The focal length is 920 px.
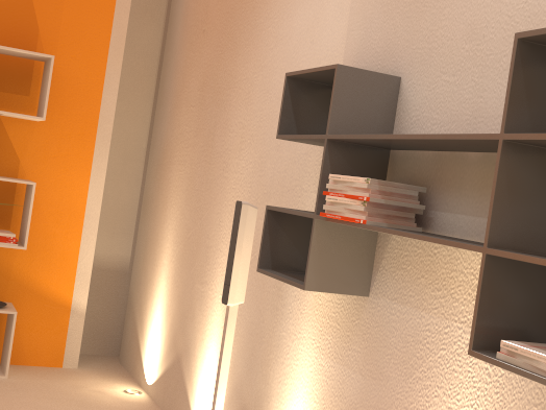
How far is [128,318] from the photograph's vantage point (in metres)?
6.58

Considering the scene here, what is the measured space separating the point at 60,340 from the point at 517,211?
455 centimetres

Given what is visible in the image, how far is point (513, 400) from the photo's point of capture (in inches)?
96.4

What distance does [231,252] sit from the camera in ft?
13.0

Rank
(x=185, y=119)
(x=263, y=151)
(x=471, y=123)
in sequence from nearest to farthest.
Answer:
1. (x=471, y=123)
2. (x=263, y=151)
3. (x=185, y=119)

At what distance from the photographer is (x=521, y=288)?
2.26 metres

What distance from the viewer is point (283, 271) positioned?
143 inches

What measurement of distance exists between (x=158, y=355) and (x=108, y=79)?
187cm

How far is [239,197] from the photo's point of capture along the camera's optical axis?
4720 millimetres

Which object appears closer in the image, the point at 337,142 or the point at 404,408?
the point at 404,408

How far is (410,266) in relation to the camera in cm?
304

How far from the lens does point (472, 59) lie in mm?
2848

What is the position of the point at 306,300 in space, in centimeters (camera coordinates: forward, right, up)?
(377, 14, -39)

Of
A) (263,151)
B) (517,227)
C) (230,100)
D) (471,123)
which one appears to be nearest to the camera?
(517,227)

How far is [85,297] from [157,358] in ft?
2.71

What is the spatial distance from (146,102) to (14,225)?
54.7 inches

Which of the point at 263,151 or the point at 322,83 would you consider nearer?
the point at 322,83

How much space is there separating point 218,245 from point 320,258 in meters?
1.79

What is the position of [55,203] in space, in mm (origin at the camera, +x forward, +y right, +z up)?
(6151, -1434, 7)

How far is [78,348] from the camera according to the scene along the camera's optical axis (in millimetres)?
6270

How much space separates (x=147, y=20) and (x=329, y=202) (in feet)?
13.5

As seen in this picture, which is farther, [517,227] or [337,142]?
[337,142]

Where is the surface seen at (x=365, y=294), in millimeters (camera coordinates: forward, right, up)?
(3273, 328, -318)
